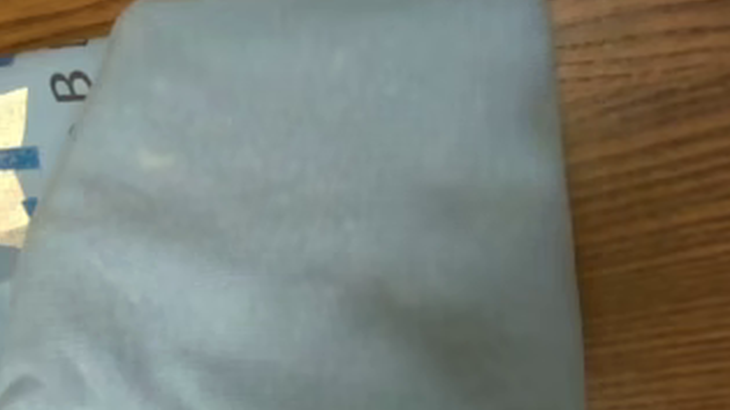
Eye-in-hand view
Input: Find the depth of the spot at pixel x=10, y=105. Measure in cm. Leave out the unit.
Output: 22.7
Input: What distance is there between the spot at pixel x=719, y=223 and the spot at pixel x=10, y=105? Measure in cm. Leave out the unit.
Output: 20.7
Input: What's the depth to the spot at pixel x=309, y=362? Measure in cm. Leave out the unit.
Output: 19.4
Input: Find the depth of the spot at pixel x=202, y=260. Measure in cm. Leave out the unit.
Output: 19.5
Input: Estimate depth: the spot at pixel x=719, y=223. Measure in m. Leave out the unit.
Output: 0.211
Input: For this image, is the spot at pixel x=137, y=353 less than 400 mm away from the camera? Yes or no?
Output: Yes.
